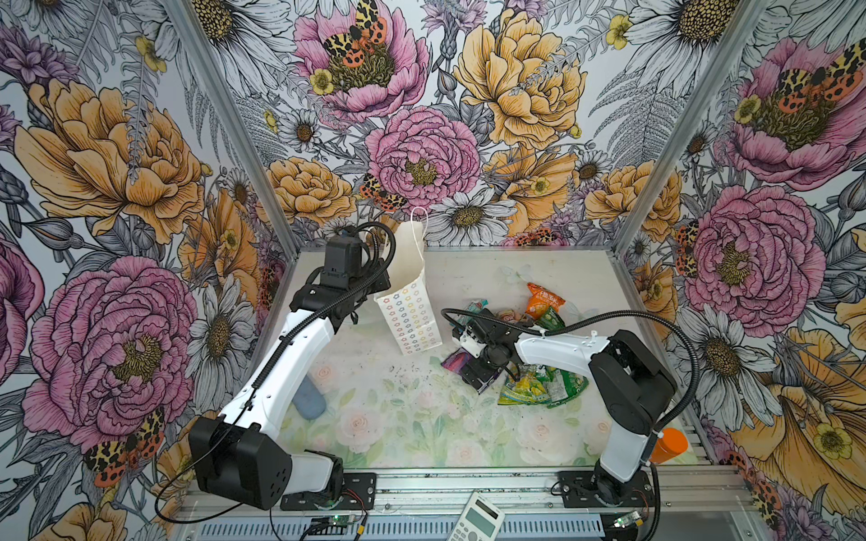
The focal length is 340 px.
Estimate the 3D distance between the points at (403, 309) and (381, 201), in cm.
48.1
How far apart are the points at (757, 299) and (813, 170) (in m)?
0.265
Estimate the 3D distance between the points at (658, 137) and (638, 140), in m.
0.052
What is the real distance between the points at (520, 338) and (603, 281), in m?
0.639
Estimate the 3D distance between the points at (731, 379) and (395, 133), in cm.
104.2
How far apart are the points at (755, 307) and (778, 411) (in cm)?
21.4
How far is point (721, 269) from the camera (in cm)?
82.6
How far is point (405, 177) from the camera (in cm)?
105.2
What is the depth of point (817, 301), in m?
0.621
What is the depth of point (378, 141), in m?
0.966
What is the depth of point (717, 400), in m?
0.845
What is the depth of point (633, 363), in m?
0.544
